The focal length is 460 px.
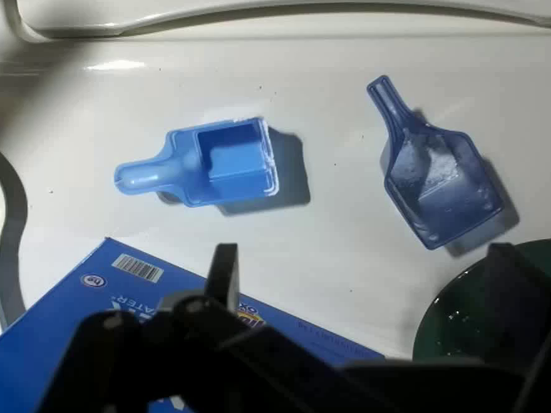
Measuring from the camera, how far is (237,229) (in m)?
0.42

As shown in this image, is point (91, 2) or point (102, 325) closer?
point (102, 325)

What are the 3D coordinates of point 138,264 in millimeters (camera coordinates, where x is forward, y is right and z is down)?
(408, -122, 51)

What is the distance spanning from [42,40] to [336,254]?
1.037 ft

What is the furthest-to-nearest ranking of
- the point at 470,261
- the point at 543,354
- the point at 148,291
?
the point at 470,261 → the point at 148,291 → the point at 543,354

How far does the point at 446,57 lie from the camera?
0.37 meters

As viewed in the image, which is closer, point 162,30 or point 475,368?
point 475,368

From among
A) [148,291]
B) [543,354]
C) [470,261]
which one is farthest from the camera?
[470,261]

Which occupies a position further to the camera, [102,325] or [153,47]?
[153,47]

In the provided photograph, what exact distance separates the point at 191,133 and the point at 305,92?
0.10 meters

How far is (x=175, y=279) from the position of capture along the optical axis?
41.0 cm

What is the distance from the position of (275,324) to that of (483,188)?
21.1 centimetres

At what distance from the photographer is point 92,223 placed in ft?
1.39

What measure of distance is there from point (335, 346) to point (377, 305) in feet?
0.18

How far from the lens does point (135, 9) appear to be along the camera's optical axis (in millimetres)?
387

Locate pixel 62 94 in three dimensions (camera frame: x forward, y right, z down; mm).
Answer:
(394, -182, -96)

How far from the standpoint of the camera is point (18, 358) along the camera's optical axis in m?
0.28

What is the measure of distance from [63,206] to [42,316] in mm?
134

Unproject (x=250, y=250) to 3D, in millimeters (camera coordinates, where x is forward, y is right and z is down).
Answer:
(425, -23, 41)

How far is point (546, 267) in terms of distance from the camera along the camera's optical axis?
0.41m

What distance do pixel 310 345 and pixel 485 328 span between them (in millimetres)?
159

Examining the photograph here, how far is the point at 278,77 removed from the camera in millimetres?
379

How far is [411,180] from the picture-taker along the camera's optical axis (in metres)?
0.34
